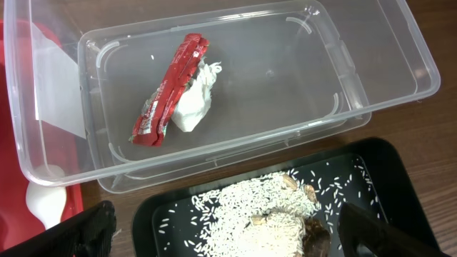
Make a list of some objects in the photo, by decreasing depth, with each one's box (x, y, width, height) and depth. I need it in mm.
1. black tray: [132, 138, 307, 119]; 261 mm
2. clear plastic container: [4, 0, 436, 193]; 240 mm
3. crumpled white tissue: [171, 58, 51, 74]; 221 mm
4. white plastic spoon: [26, 165, 40, 65]; 212 mm
5. red wrapper: [131, 34, 78, 112]; 206 mm

